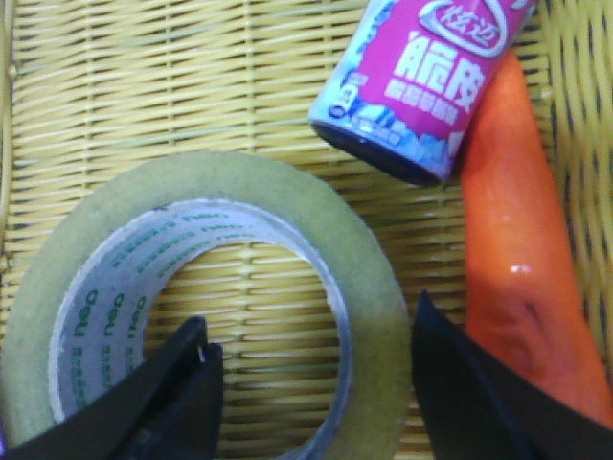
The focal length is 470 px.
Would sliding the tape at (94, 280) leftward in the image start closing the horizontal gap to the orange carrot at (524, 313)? No.
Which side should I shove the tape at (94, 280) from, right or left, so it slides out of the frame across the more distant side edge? Left.
